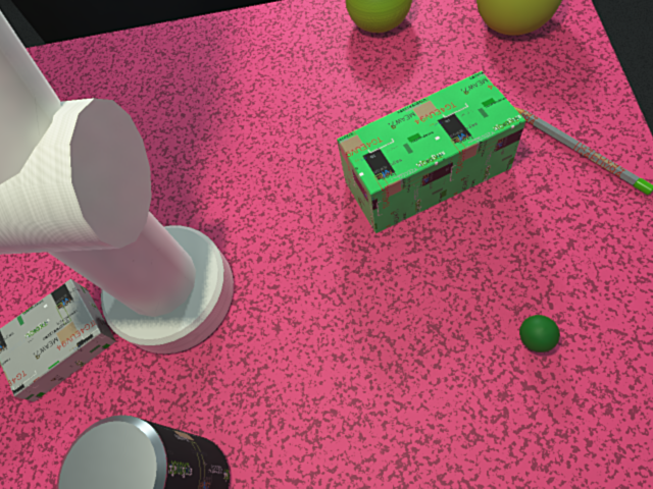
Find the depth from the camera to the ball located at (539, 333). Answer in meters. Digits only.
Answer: 0.377
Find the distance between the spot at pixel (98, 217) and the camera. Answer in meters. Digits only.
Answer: 0.269
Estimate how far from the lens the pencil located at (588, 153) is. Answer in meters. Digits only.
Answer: 0.459
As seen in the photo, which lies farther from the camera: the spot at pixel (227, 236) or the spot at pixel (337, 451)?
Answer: spot at pixel (227, 236)
